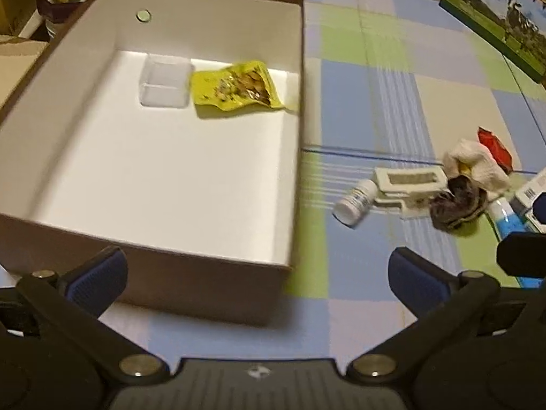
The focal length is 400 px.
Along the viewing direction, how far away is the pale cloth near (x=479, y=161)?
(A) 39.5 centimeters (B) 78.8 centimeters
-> A
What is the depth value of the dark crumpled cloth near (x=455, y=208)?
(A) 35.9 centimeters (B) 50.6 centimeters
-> A
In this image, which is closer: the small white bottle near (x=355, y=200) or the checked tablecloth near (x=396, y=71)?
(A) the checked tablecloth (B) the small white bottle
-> B
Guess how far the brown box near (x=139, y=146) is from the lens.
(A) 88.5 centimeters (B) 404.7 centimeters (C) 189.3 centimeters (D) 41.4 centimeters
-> D
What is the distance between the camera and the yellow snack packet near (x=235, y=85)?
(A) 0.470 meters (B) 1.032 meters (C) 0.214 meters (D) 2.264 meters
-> A
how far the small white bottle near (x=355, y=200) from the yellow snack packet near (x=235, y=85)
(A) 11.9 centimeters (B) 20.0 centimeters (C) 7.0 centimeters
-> B
